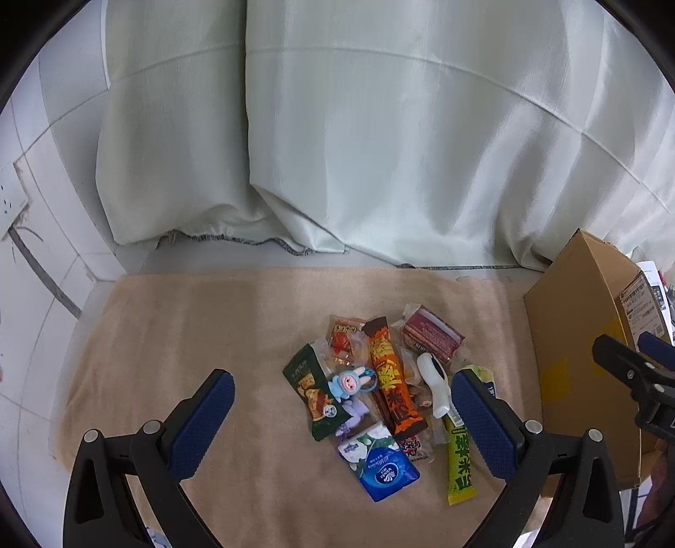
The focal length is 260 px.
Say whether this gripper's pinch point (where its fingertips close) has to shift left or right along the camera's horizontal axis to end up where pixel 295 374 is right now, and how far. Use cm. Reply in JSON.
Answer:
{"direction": "left", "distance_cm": 5.2}

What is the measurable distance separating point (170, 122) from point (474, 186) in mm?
400

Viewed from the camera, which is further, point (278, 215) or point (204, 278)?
point (204, 278)

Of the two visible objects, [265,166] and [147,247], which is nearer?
[265,166]

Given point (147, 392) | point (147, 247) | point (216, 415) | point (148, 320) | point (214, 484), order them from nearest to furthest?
point (216, 415) < point (214, 484) < point (147, 392) < point (148, 320) < point (147, 247)

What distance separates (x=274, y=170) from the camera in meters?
0.265

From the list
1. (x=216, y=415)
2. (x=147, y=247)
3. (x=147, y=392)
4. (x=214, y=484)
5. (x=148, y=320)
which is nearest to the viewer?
(x=216, y=415)

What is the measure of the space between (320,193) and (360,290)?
0.145 meters

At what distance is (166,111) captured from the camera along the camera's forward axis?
6.59 inches

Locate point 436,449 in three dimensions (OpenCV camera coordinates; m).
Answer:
(0.105, 0.175, 0.239)

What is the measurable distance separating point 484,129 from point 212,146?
322 mm

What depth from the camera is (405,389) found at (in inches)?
10.08

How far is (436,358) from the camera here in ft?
0.928

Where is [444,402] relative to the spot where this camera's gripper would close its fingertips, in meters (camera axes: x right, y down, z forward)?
(0.102, 0.074, 0.097)

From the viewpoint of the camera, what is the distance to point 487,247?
43.5 cm

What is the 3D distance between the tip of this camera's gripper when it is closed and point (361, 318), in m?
0.210

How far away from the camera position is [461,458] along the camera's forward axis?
21.6cm

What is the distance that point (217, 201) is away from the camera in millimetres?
295

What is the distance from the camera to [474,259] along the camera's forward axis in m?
0.422

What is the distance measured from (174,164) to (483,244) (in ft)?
1.667

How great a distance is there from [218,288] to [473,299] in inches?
15.21

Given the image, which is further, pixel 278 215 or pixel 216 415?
pixel 278 215

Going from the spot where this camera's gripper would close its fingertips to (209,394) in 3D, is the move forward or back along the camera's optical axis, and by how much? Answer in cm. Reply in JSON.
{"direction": "back", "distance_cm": 4.9}

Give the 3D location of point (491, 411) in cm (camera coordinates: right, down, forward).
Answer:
(5.0, 4.0, 7.1)

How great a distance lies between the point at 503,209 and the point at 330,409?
390mm

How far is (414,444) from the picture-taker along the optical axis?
0.237 m

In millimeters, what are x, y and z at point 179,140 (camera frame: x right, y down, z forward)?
(-177, -166, 205)
